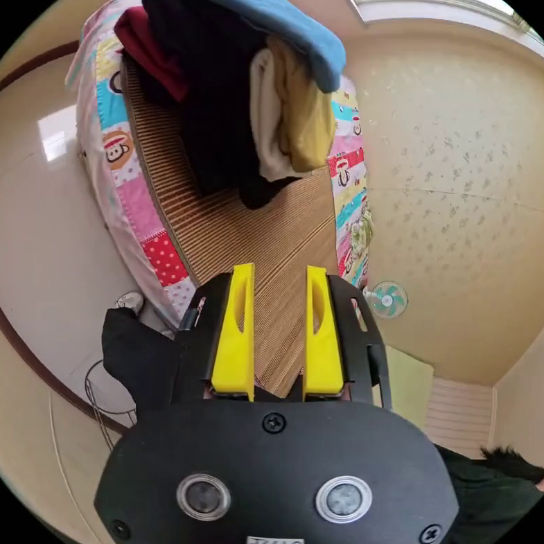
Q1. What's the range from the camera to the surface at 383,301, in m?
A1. 1.806 m

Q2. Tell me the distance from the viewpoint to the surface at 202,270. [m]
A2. 0.510 m

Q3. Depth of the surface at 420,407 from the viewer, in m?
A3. 1.614 m

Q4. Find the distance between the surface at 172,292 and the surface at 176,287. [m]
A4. 0.020 m

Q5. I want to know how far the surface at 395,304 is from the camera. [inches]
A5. 68.1 in

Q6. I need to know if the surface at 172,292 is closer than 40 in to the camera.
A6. Yes

